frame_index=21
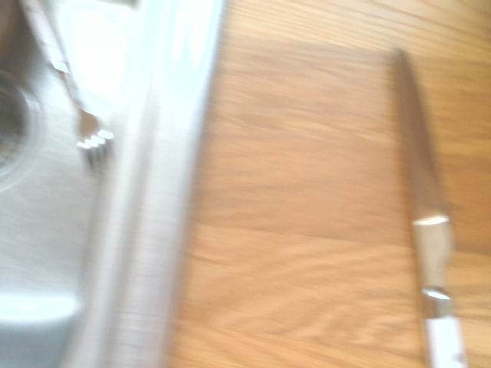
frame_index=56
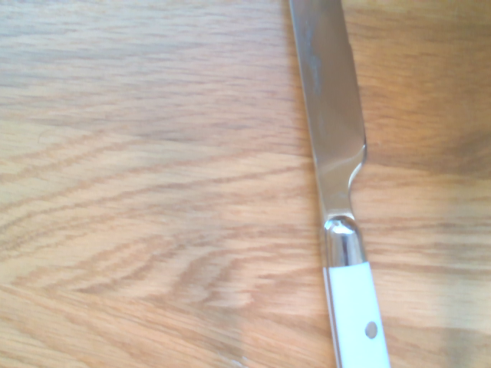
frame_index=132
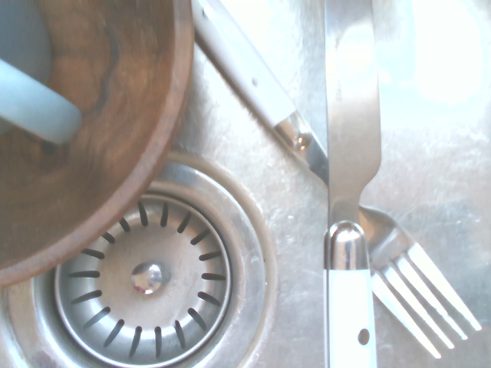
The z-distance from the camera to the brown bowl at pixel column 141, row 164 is 0.149 metres.
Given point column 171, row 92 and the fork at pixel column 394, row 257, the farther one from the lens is the fork at pixel column 394, row 257.
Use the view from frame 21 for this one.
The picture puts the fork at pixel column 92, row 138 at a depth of 0.230 metres.
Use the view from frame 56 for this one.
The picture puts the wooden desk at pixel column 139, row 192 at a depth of 0.142 metres.
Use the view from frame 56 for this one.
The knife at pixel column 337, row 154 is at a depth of 0.142 metres.
